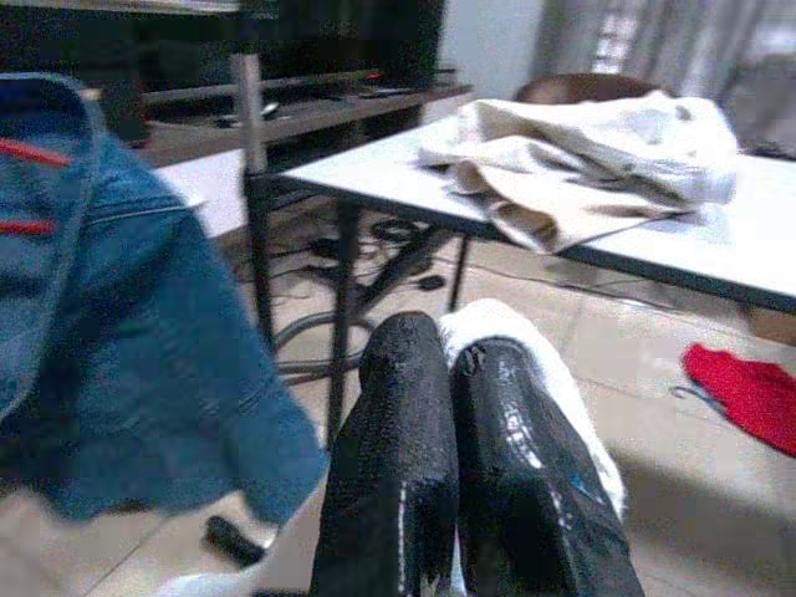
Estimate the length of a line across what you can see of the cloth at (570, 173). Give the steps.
Physical size ≈ 30.6 cm
Edges: (452, 179), (733, 165)
Size in pixels = sqrt((733 - 452)^2 + (179 - 165)^2) = 281 px
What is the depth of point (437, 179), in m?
0.65
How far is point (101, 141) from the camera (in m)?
0.27
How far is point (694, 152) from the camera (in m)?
0.57
